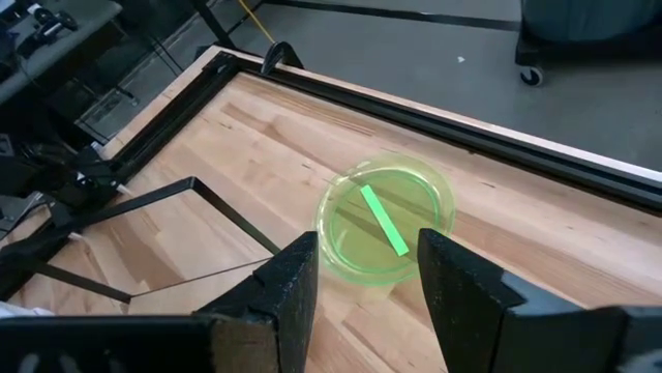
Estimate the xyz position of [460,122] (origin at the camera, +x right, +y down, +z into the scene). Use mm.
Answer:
(141, -75, 387)

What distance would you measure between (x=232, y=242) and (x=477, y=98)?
1423 millimetres

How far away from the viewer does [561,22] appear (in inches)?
50.17

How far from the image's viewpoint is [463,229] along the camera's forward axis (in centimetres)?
33.2

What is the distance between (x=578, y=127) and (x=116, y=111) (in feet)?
11.45

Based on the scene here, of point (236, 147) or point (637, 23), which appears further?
point (637, 23)

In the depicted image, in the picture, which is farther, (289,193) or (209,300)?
(289,193)

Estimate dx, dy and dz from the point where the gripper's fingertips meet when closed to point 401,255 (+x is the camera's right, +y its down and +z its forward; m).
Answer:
(0.054, 0.050, 0.232)

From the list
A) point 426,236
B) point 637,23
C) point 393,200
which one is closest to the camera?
point 426,236

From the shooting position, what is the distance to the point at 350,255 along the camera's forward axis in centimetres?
36.3

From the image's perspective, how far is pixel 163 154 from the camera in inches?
24.15

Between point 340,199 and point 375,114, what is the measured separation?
0.13 meters

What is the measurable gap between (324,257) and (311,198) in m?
0.09

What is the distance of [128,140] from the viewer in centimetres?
68.4

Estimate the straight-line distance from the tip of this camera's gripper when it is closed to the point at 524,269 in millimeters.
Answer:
244

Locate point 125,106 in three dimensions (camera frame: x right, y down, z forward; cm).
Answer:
(-194.1, -74.5, 304.5)

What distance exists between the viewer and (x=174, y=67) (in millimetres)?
3081

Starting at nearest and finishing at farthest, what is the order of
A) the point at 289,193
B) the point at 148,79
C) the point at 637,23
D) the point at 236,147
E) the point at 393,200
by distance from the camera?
the point at 393,200 < the point at 289,193 < the point at 236,147 < the point at 637,23 < the point at 148,79

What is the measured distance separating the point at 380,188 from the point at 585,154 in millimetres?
205

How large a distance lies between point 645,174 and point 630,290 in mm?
102

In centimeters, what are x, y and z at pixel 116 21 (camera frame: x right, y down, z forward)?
(-52.4, -39.3, 78.6)

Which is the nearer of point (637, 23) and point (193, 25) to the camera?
point (637, 23)

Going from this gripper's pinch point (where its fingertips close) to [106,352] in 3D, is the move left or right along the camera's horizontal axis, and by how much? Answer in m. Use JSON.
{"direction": "left", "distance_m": 0.036}

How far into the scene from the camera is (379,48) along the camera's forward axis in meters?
2.03

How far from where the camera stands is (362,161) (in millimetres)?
430

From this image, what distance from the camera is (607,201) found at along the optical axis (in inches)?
11.66

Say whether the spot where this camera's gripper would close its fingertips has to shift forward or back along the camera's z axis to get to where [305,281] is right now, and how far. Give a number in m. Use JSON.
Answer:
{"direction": "back", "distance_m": 0.030}
